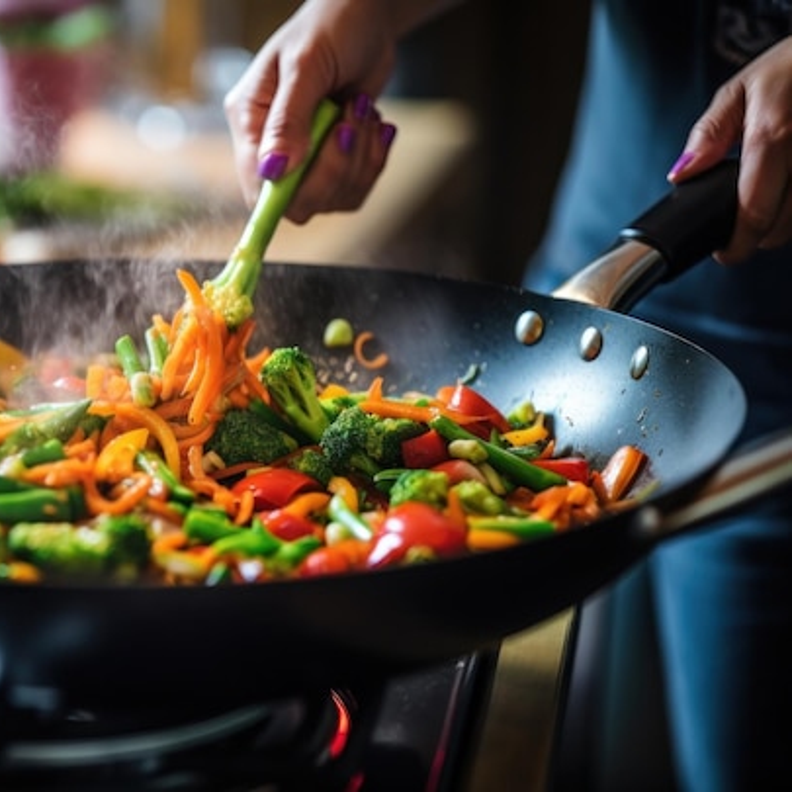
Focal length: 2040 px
Tell me which of the red bell pepper slice at (415, 534) and pixel (290, 333) is more distant from the lens.
Comparing pixel (290, 333) and the red bell pepper slice at (415, 534), the more distant object is pixel (290, 333).
farther from camera: pixel (528, 329) or pixel (521, 570)?
Of pixel (528, 329) and pixel (521, 570), the more remote from the camera is pixel (528, 329).
Less than 200 centimeters between the lens and pixel (225, 311)? Return a boolean.
true
Could you tell me how far apart pixel (225, 311) and the red bell pepper slice at (415, 534) really are?
The Euclidean distance from pixel (225, 311) to the red bell pepper slice at (415, 534) measures 13.9 centimeters.
Distance from pixel (528, 329) to pixel (290, 333)?
distance from pixel (290, 333) to pixel (528, 329) is roughly 10.5 centimeters
